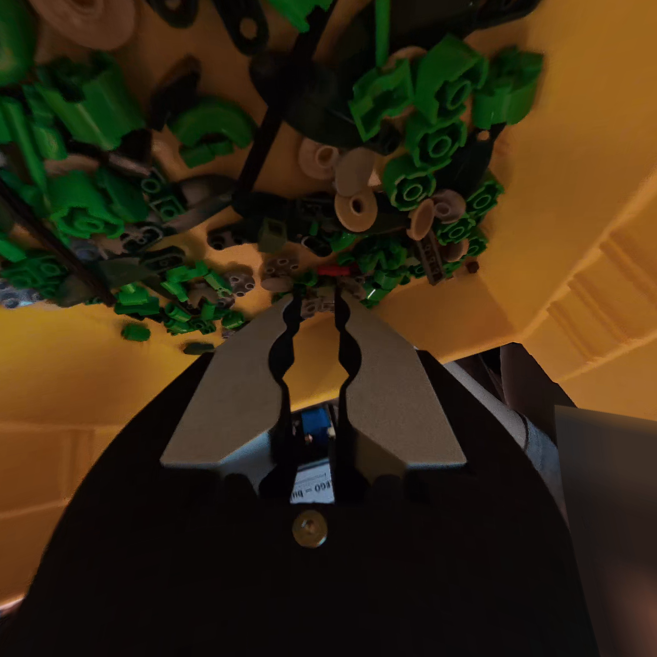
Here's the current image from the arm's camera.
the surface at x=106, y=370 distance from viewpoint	13.5 centimeters.
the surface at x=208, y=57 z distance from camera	6.4 centimeters.
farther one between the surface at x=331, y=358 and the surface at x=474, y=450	The surface at x=331, y=358.
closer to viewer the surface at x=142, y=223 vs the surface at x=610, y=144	The surface at x=610, y=144.
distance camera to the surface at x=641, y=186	6.9 centimeters.
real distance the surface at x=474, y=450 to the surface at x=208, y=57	10.6 centimeters.
